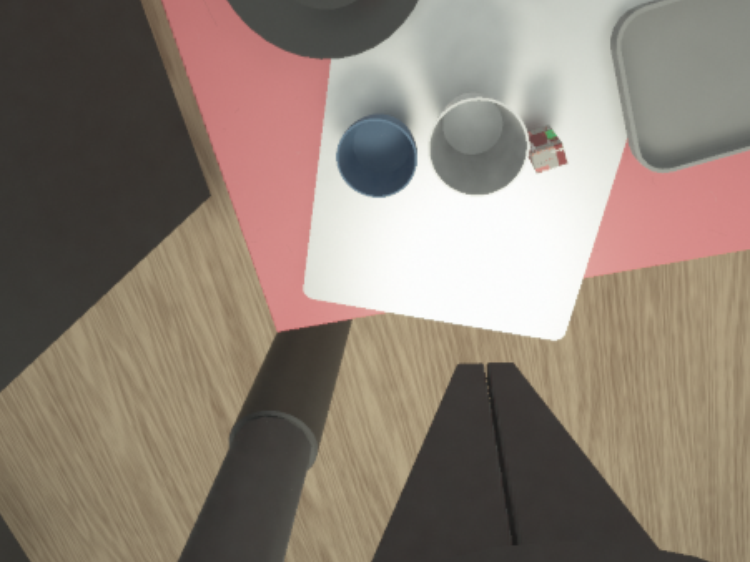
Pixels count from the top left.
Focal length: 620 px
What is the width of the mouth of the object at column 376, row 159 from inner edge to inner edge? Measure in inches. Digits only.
2
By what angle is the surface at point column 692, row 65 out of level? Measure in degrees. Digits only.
0
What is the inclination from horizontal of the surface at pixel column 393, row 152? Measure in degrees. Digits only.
0
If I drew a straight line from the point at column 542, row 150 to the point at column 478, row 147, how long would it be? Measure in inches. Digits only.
3
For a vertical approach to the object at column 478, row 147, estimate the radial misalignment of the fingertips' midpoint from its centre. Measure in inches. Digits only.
1
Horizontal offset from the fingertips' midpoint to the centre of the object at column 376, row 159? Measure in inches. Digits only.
3
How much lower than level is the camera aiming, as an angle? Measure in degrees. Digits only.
63
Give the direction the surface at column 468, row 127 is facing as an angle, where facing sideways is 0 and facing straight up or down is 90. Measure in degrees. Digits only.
90
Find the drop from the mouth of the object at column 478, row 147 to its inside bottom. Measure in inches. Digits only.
3
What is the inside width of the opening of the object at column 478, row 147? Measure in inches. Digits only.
3
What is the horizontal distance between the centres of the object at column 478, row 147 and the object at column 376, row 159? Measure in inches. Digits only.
3
